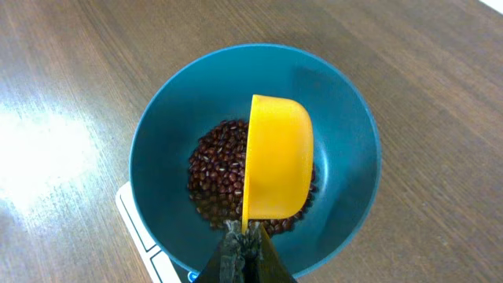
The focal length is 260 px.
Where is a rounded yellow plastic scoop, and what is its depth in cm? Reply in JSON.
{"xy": [278, 168], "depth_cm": 10.3}
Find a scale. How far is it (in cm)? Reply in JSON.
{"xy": [167, 272], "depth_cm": 22.8}
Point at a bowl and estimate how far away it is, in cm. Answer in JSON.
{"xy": [203, 97], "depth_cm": 23.0}
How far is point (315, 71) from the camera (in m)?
0.19
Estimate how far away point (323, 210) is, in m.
0.20
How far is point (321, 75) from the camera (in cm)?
19.2
